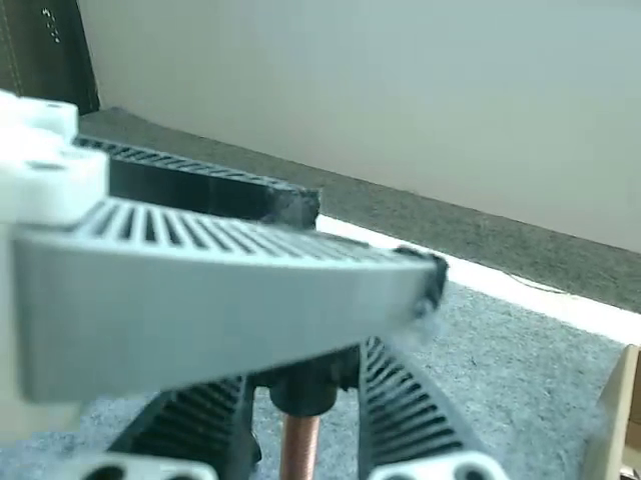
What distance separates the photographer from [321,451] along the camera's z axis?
0.236 meters

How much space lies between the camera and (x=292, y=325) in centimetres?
6.5

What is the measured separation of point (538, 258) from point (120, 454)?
15.61 inches

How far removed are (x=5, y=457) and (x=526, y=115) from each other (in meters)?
0.455

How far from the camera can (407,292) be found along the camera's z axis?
0.271ft

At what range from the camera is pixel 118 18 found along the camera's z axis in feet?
2.034

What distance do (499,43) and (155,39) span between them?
44.2 centimetres

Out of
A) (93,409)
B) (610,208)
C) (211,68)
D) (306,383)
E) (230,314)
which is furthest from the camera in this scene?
(211,68)

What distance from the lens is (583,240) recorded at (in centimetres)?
43.5

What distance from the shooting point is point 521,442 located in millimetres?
245

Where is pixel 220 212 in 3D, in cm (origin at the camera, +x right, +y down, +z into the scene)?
(-3.0, -0.8, 12.2)

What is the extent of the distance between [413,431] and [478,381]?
0.217 metres

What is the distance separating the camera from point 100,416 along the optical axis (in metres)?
0.248

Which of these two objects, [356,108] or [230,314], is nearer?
[230,314]

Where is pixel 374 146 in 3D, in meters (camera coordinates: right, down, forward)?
(0.047, -0.107, 0.510)

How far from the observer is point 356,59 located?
0.476m

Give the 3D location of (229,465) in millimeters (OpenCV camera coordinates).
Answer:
(-17, 38, 78)

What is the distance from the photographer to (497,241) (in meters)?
0.426

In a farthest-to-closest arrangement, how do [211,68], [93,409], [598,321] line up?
[211,68] > [598,321] > [93,409]

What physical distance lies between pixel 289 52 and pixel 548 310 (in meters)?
0.378

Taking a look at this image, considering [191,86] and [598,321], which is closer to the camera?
[598,321]

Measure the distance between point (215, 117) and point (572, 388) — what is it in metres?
0.518

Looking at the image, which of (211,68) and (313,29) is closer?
(313,29)
